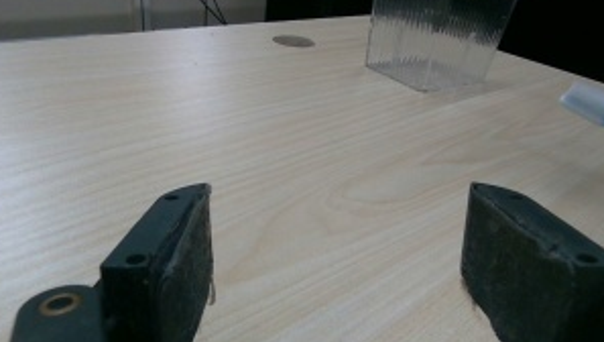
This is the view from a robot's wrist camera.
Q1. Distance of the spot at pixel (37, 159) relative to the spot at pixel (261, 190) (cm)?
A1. Estimated: 11.9 centimetres.

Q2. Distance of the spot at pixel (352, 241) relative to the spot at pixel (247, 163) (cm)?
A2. Estimated: 8.3 centimetres.

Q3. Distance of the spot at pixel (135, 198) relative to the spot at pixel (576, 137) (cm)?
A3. Estimated: 35.2 centimetres.

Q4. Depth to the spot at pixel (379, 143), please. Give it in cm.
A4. Approximately 30.6 centimetres.

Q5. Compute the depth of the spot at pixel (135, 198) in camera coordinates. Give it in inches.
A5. It's about 8.5 inches away.

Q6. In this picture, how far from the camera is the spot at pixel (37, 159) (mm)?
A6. The camera is 233 millimetres from the spot at pixel (37, 159).

